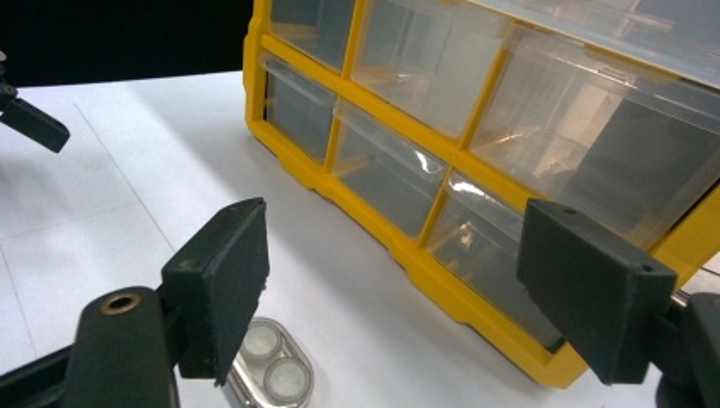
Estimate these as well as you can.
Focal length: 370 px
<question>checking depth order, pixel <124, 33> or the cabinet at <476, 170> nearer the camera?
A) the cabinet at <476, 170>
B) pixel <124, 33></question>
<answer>A)</answer>
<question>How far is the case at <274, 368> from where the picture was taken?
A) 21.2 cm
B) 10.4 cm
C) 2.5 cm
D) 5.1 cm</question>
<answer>A)</answer>
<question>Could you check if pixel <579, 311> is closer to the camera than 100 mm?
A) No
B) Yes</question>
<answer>B)</answer>
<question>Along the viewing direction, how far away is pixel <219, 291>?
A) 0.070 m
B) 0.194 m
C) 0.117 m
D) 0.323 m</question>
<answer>A)</answer>
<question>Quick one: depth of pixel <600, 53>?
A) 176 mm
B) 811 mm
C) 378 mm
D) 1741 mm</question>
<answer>A)</answer>
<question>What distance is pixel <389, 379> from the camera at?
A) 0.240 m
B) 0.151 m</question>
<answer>A)</answer>
